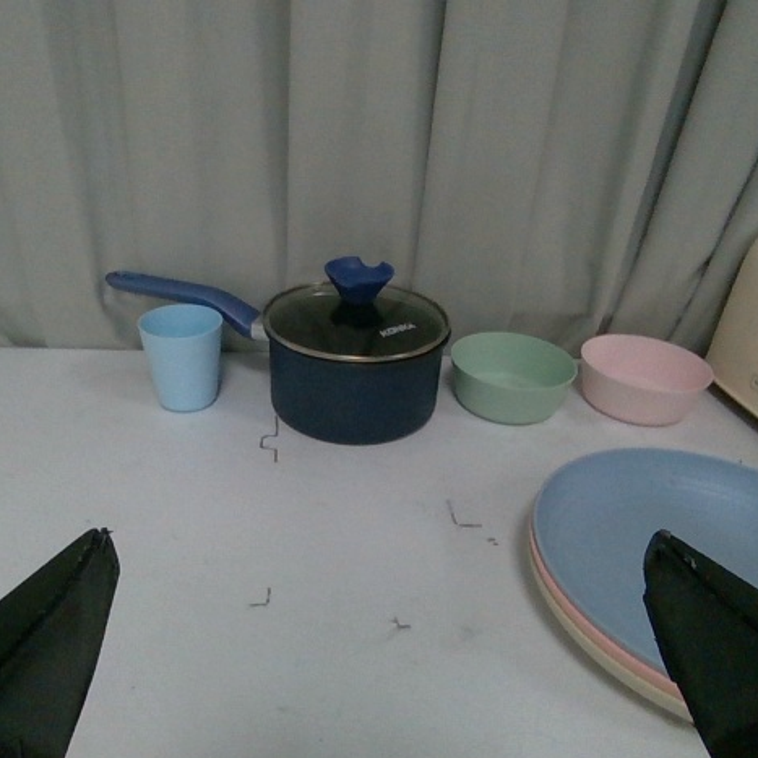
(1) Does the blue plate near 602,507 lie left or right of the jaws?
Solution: Right
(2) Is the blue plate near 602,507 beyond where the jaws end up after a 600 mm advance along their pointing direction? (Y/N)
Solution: N
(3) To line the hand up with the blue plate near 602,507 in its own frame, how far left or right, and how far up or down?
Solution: Right 211 mm; down 239 mm
